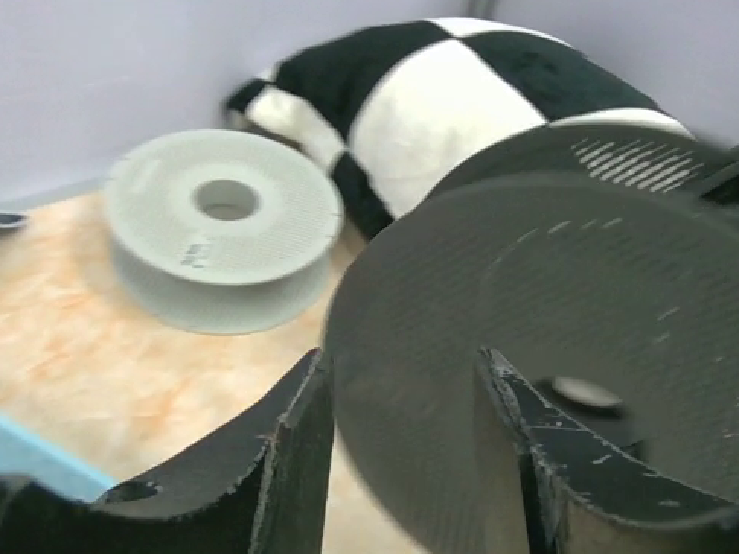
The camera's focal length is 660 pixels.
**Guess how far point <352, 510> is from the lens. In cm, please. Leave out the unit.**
47.6

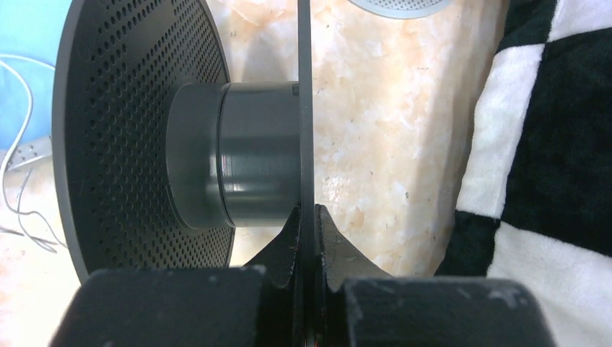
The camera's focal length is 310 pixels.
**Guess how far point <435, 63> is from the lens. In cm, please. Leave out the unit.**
31.7

